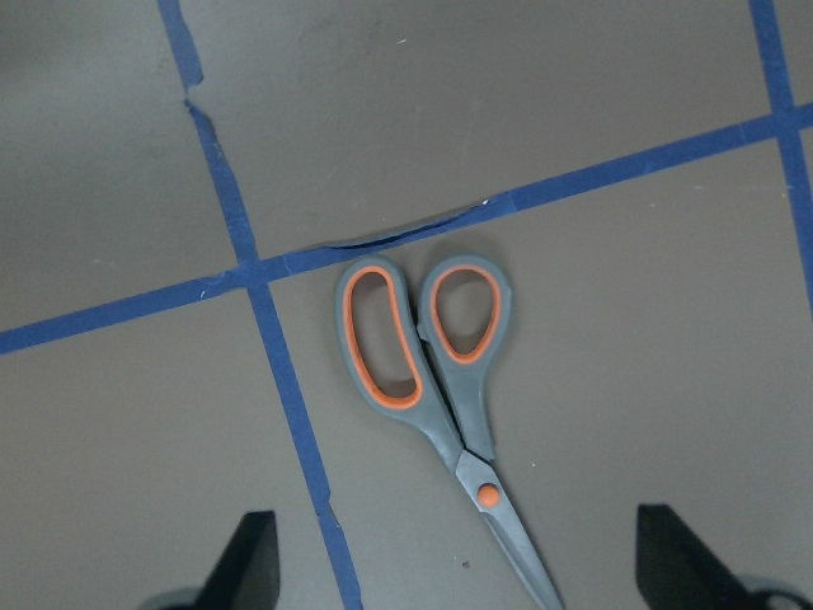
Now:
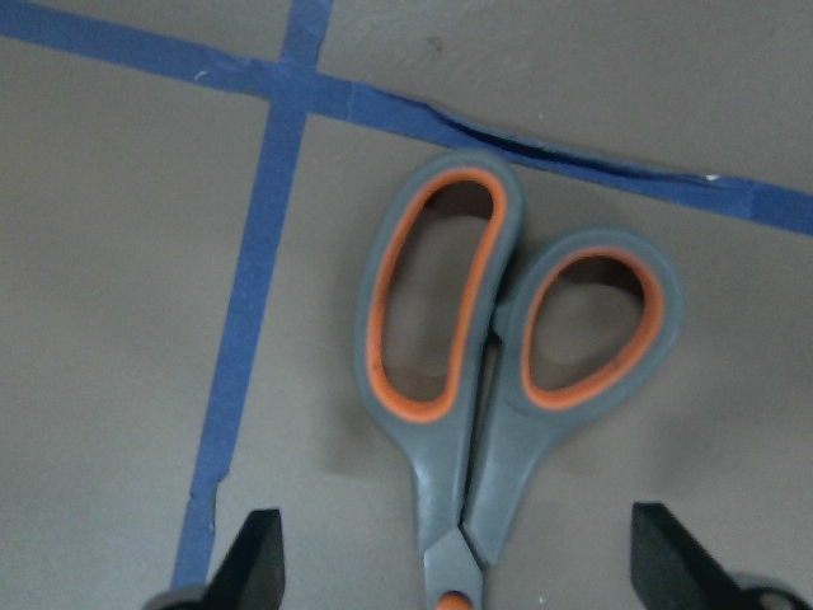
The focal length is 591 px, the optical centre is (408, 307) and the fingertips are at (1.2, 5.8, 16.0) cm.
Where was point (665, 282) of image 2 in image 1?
[489, 269]
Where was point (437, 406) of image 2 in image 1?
[416, 392]
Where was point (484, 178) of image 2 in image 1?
[372, 269]
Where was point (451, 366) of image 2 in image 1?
[412, 369]
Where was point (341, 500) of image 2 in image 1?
[396, 470]
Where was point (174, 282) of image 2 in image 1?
[246, 406]
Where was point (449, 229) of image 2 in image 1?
[369, 301]
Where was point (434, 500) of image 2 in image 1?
[443, 441]
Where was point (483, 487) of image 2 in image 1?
[463, 420]
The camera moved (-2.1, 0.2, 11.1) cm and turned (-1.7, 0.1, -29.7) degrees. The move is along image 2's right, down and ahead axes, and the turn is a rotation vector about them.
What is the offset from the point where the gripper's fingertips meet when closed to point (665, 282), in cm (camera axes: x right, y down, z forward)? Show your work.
In image 1: (489, 269)
Lens distortion: small
Without the rotation = (489, 269) rotated by (1.7, -0.1, 29.7) degrees = (501, 297)
Shift in x = 501 - 665 = -164 px
Pixels from centre = 501 - 408 = 93 px
Depth = (focal length * move right - pixels from centre * move ahead) / shift = (591 * (-2.1) - 93 * 11.1) / (-164) = (-1241.1 - 1032.3) / (-164) = -2273.4 / (-164) = 13.9 cm
Right of the camera = (x - centre x) * depth / focal length = (665 - 408) * 13.9 / 591 = 6.0 cm
Down from the camera = (y - centre y) * depth / focal length = (282 - 307) * 13.9 / 591 = -0.6 cm
Offset = (right, down, depth) - fingertips = (6.0, -0.6, 13.9) - (1.2, 5.8, 16.0) = (4.8, -6.4, -2.1) cm
Between the fingers? no
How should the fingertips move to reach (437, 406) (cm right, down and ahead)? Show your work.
In image 1: (416, 392)
Lens distortion: small
Without the rotation = (416, 392) rotated by (1.7, -0.1, 29.7) degrees = (376, 368)
Shift in x = 376 - 437 = -61 px
Pixels from centre = 376 - 408 = -32 px
Depth = (focal length * move right - pixels from centre * move ahead) / shift = (591 * (-2.1) - (-32) * 11.1) / (-61) = (-1241.1 - (-355.2)) / (-61) = -885.9 / (-61) = 14.5 cm
Right of the camera = (x - centre x) * depth / focal length = (437 - 408) * 14.5 / 591 = 0.7 cm
Down from the camera = (y - centre y) * depth / focal length = (406 - 307) * 14.5 / 591 = 2.4 cm
Offset = (right, down, depth) - fingertips = (0.7, 2.4, 14.5) - (1.2, 5.8, 16.0) = (-0.5, -3.4, -1.5) cm
Between the fingers? no
